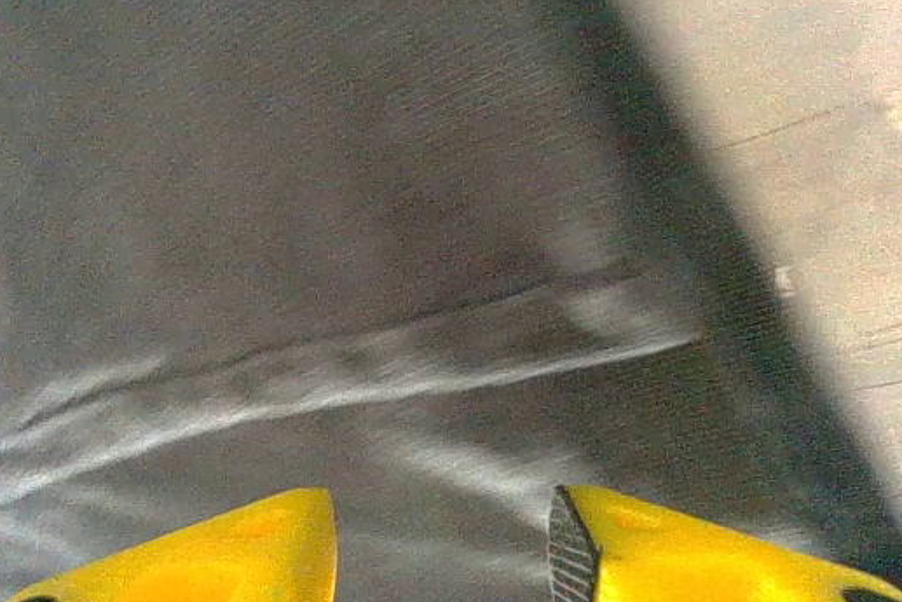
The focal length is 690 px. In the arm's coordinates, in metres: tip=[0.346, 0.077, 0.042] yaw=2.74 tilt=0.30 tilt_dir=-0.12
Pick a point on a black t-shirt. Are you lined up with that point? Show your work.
Black t-shirt: pixel (232, 194)
Where the gripper would land: (488, 386)
Error right in the picture ≈ -0.041 m
Error up in the picture ≈ 0.033 m
Picture right, in the arm's axes = (cos(yaw), sin(yaw)) = (cos(2.74), sin(2.74)) = (-0.920, 0.391)
Picture up, in the arm's axes = (-sin(yaw), cos(yaw)) = (-0.391, -0.920)
Move = error right × picture right + error up × picture up = -0.041 × (-0.920, 0.391) + 0.033 × (-0.391, -0.920) = (0.025, -0.046) m
New position = tip + move = (0.346, 0.077) + (0.025, -0.046) = (0.371, 0.031) m
Length of the move = √(0.025² + (-0.046)²) = 0.052 m
Lined up (within 0.02 m)? 0.052 ≥ 0.02, so no
